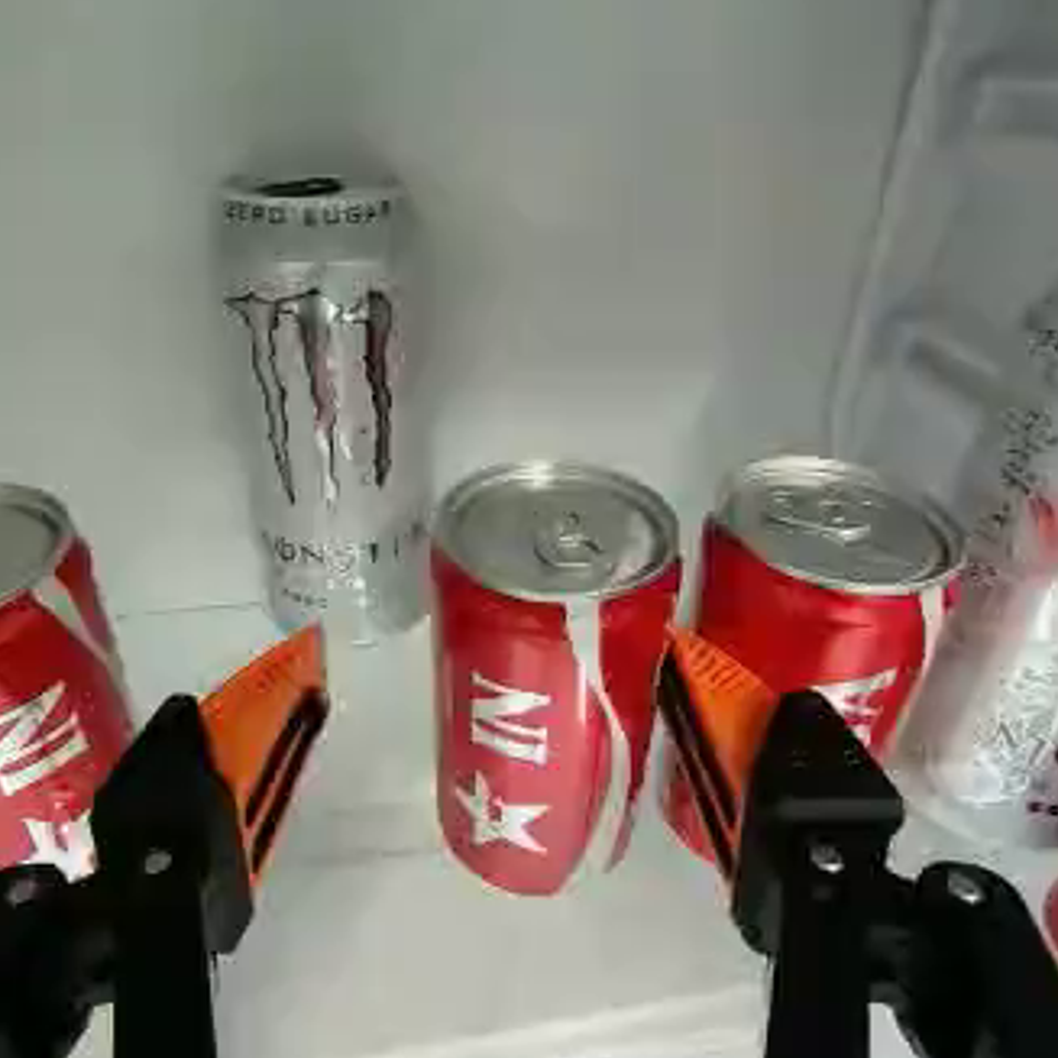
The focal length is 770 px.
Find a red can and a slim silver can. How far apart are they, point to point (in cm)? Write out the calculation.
Red can: at (554, 684), depth: about 16.1 cm
Slim silver can: at (331, 406), depth: about 23.1 cm
Difference across the image: about 9.1 cm
Depth difference = 23.1 - 16.1 = 7.0 cm
Straight-line distance = sqrt(difference across the image^2 + depth difference^2) = sqrt(9.1^2 + 7.0^2) = 11.5 cm
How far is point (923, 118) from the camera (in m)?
0.27
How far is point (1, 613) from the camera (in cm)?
15.0
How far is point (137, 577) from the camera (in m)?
0.31
